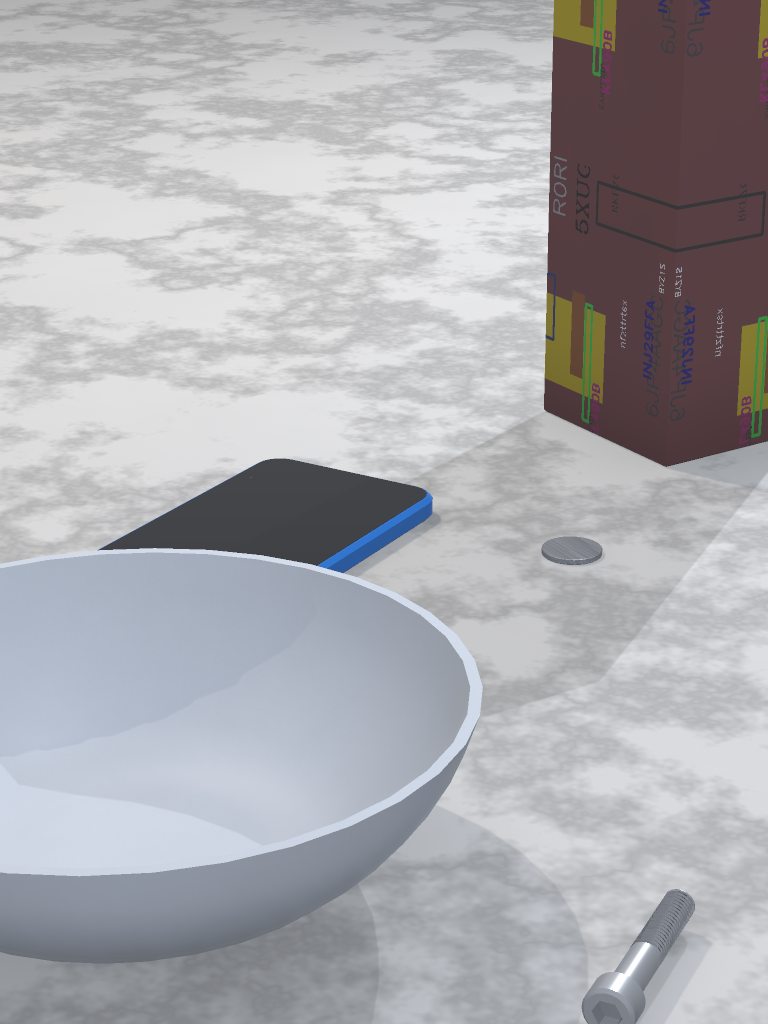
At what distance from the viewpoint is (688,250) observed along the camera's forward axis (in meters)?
0.803

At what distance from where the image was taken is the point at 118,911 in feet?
1.579

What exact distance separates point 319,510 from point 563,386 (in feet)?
0.471

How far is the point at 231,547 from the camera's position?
742 mm

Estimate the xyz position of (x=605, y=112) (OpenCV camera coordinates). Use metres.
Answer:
(0.079, -0.142, 0.817)

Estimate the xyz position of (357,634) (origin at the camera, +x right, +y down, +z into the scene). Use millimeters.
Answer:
(-7, 32, 609)

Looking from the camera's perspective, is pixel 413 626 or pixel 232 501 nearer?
pixel 413 626

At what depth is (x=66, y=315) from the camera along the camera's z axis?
1.006 meters

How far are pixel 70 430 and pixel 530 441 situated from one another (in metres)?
0.174

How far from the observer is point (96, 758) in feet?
2.010

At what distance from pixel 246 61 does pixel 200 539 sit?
2.788ft

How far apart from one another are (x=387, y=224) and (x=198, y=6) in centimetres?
65.4

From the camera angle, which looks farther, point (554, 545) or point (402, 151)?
point (402, 151)

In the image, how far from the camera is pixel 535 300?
102.5cm

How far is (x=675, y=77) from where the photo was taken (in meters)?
0.781

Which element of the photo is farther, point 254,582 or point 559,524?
point 559,524

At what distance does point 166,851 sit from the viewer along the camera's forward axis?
573 mm

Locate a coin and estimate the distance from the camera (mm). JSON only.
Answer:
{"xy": [572, 550], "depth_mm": 755}
